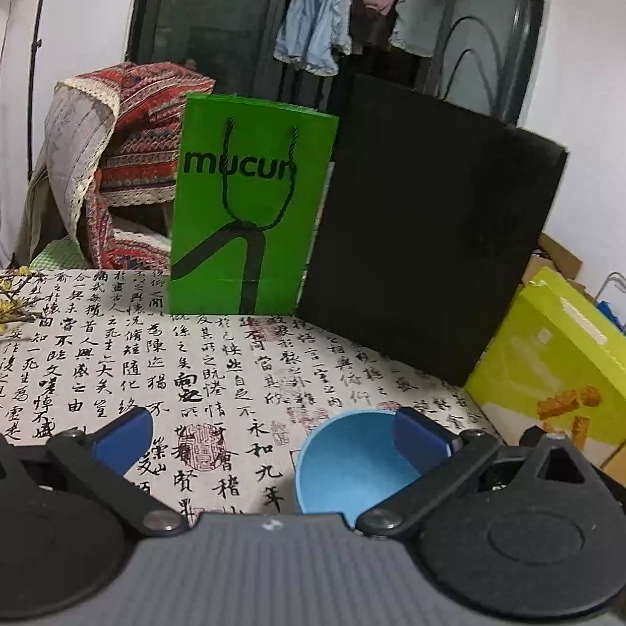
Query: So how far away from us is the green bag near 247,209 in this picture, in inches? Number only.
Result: 16.7
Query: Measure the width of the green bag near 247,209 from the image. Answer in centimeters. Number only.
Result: 16.9
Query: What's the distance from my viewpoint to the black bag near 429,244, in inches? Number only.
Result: 15.9
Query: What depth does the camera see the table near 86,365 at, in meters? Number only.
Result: 0.381
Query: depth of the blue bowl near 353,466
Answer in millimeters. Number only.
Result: 316
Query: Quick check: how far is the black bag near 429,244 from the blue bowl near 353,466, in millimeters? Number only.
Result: 258
